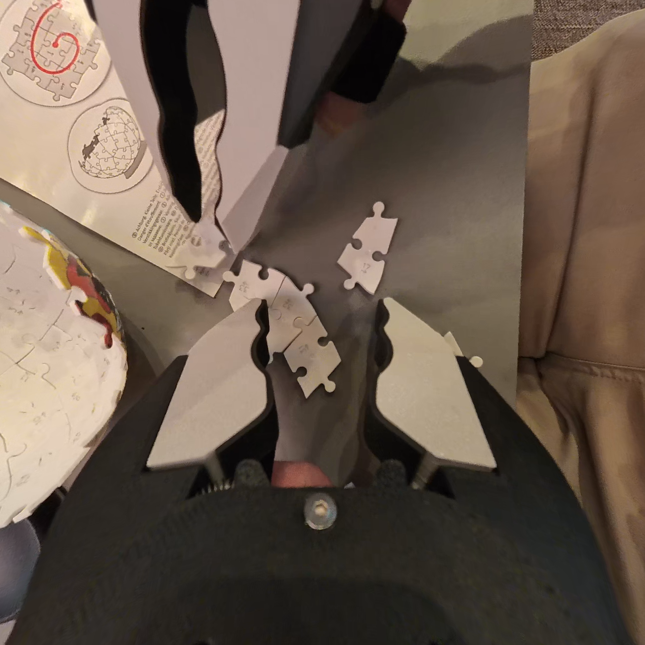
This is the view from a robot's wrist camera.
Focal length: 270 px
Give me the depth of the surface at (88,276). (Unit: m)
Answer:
approximately 0.099m
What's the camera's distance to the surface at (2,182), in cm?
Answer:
approximately 15.0cm
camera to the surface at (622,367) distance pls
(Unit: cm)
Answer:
approximately 15.2cm
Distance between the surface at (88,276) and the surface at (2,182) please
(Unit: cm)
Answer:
approximately 12.1cm
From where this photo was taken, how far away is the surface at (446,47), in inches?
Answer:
approximately 5.5in
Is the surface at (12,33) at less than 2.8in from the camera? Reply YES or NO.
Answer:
NO
